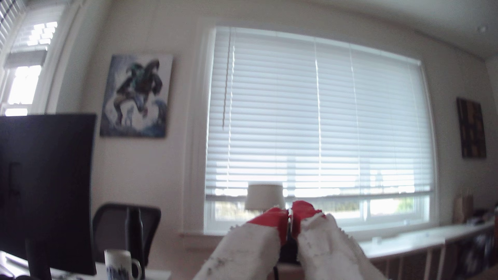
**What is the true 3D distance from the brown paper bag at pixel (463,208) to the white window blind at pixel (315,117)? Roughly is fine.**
58 in

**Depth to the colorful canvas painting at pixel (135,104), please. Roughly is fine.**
80 in

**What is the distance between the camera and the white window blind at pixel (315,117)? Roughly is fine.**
89 in

